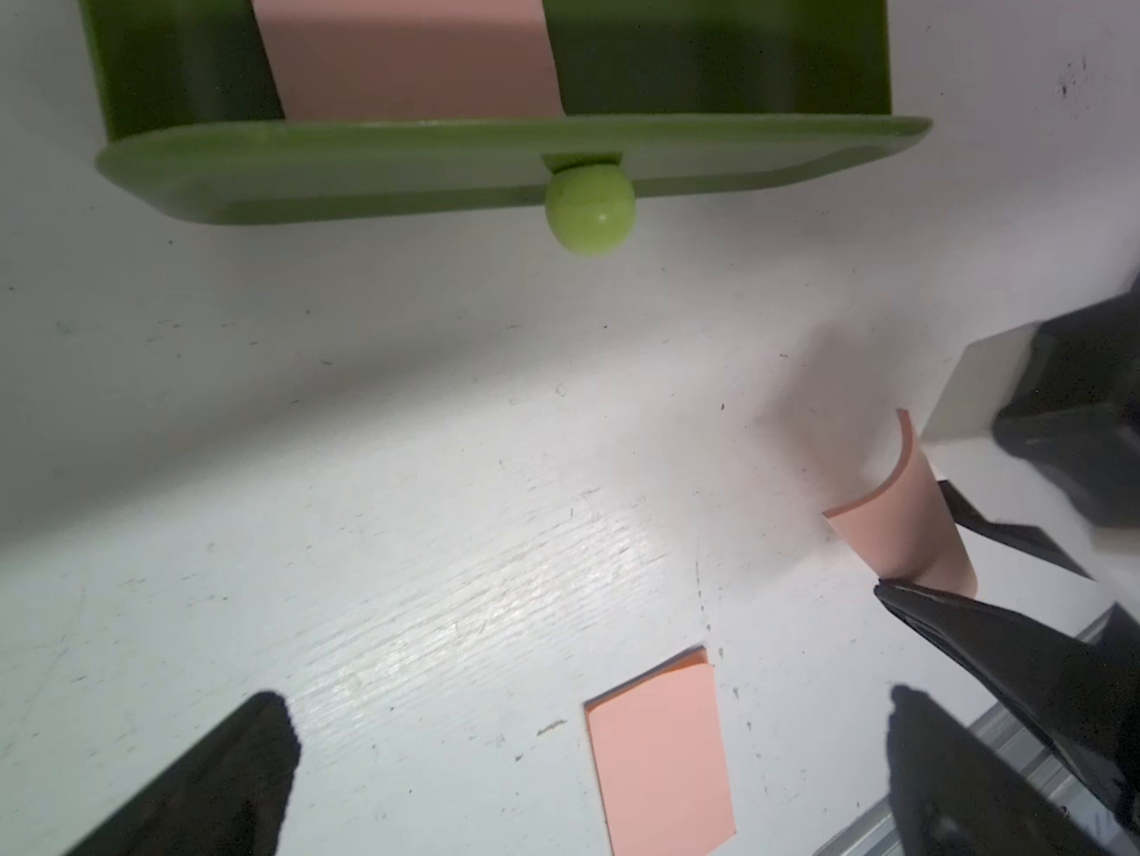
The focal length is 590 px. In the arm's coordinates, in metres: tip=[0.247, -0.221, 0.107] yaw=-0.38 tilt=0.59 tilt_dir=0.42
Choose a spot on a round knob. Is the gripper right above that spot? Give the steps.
Round knob: pixel (591, 193)
Where the gripper would land: (470, 543)
Offset right in the image ≈ 0.022 m
Offset up in the image ≈ 0.093 m
Image right, in the arm's axes = (cos(yaw), sin(yaw)) = (cos(-0.38), sin(-0.38)) = (0.929, -0.371)
Image up, in the arm's axes = (-sin(yaw), cos(yaw)) = (0.371, 0.929)
Move = offset right × image right + offset up × image up = 0.022 × (0.929, -0.371) + 0.093 × (0.371, 0.929) = (0.055, 0.078) m
Target = tip + move = (0.247, -0.221) + (0.055, 0.078) = (0.302, -0.143) m
Distance to move = √(0.055² + 0.078²) = 0.095 m
Lined up (within 0.02 m)? 0.095 ≥ 0.02, so no
